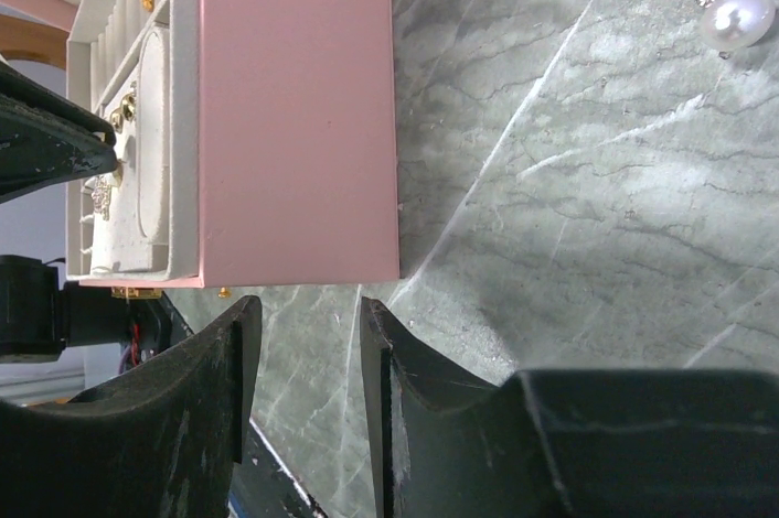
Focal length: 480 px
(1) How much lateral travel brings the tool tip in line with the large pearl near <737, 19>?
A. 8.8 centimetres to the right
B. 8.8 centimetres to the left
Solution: A. 8.8 centimetres to the right
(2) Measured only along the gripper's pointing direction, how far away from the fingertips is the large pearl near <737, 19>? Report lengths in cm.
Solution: 1.5 centimetres
